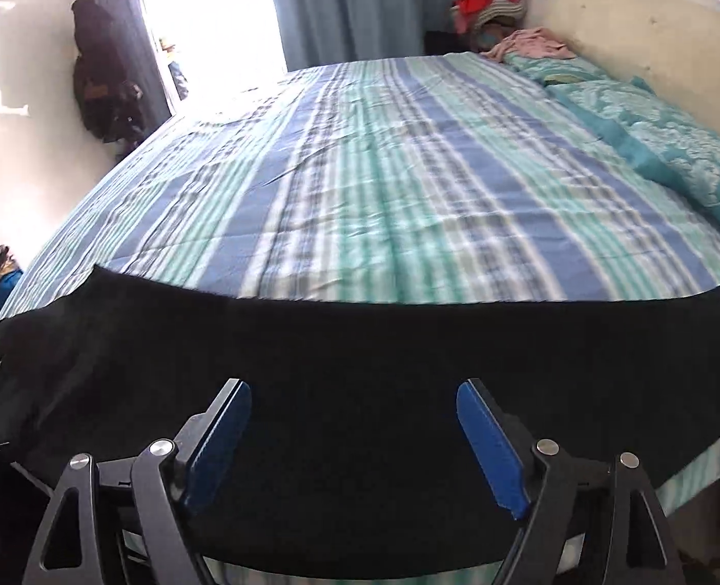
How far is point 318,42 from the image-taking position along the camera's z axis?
1.75 m

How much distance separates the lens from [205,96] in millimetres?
1326

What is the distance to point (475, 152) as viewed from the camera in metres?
0.45

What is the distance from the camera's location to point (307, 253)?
0.29 m

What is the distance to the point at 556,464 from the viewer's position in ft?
0.20

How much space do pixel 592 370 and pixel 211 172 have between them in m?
0.60

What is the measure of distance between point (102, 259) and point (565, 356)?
580mm

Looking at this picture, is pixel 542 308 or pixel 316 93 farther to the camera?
pixel 316 93

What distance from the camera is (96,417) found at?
0.18 metres

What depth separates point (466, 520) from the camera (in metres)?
0.13

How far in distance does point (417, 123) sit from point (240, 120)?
1.664 ft

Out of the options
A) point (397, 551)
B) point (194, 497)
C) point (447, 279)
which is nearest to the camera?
point (194, 497)

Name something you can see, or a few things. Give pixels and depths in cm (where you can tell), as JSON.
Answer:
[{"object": "pants", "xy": [347, 357], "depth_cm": 20.0}, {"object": "teal pillow", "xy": [655, 152]}, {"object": "striped bedsheet", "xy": [398, 177], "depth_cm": 39.2}]

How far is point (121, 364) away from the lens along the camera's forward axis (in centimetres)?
21.1

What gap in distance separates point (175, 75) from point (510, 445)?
353.3 centimetres

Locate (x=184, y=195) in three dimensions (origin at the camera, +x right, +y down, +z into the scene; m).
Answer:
(-0.289, -0.162, 0.449)

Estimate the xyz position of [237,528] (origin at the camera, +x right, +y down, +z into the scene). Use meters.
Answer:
(-0.068, 0.133, 0.131)

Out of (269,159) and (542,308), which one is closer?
(542,308)
